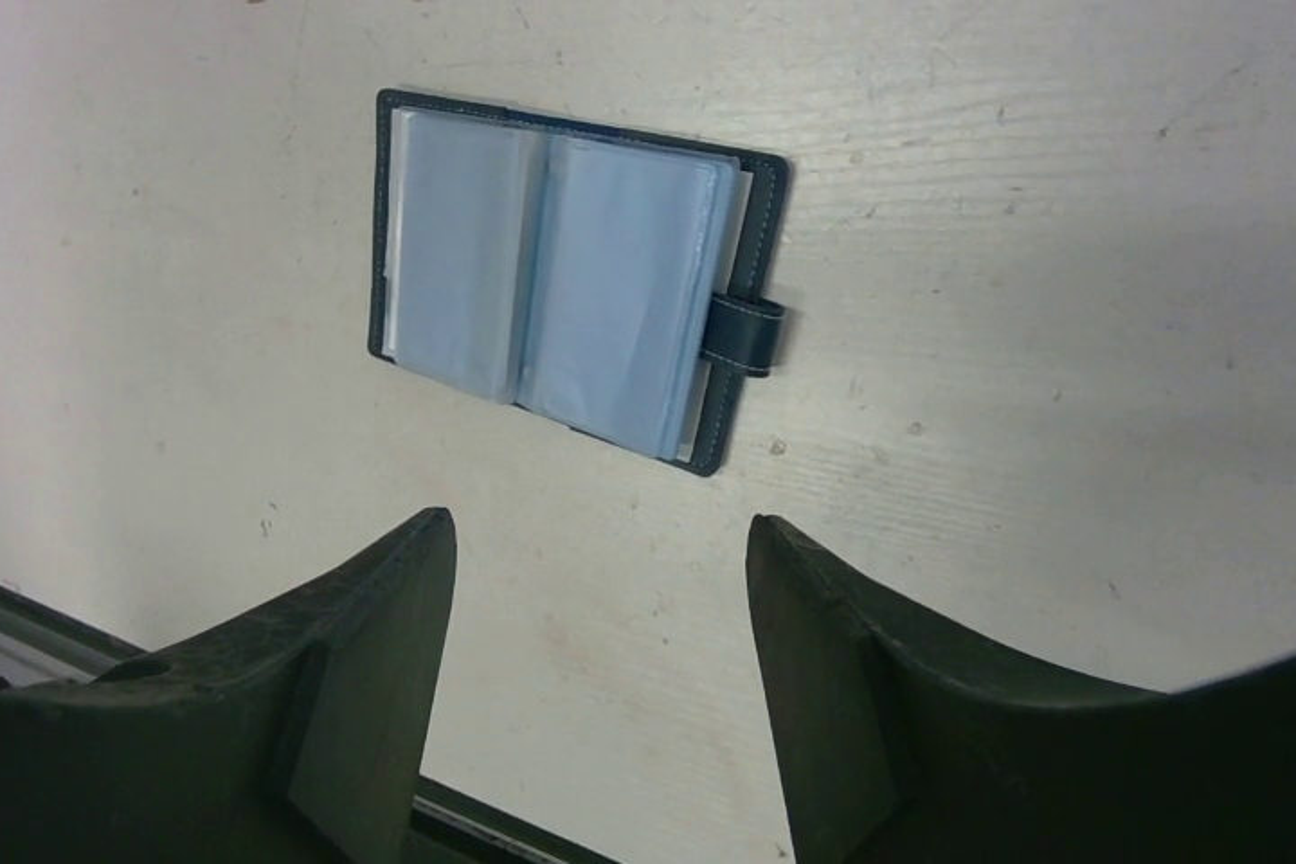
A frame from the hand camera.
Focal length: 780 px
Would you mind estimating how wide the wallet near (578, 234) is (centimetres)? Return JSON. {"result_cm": 10.0}
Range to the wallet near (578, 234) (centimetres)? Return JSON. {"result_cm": 25.9}
